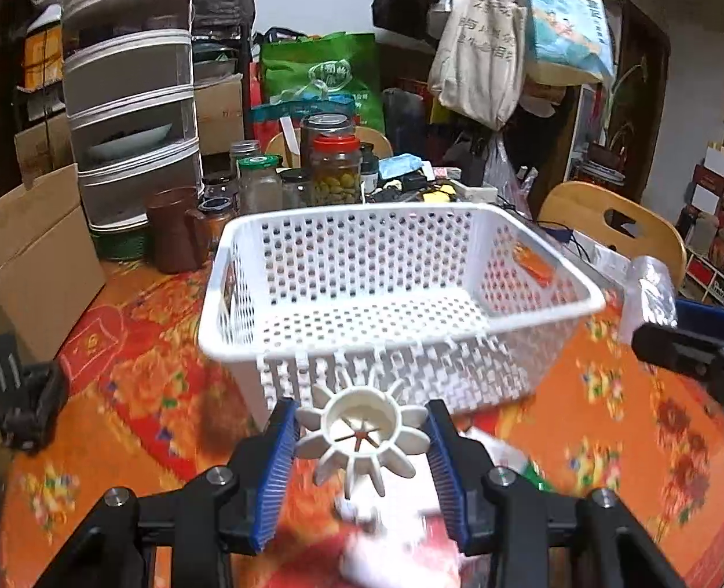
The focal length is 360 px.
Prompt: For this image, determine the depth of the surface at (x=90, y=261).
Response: 416 millimeters

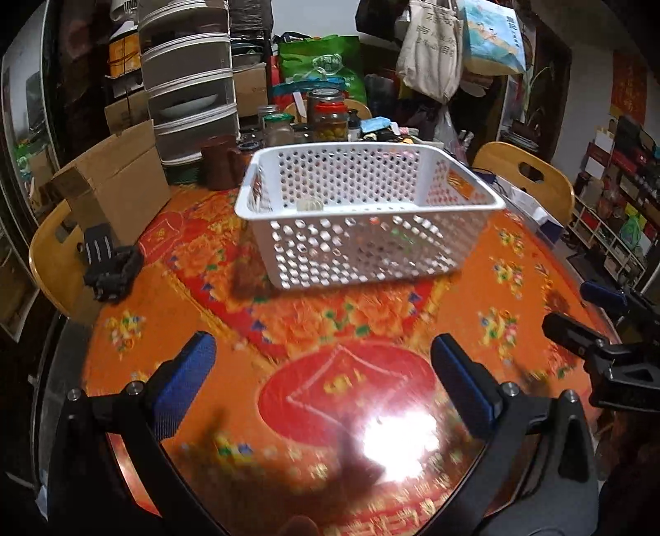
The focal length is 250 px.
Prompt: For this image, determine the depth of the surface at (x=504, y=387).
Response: 63 millimeters

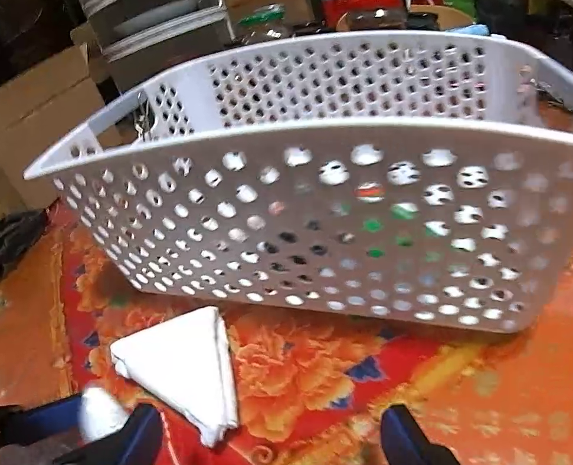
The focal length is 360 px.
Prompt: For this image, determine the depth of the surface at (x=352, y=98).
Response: 299 millimeters

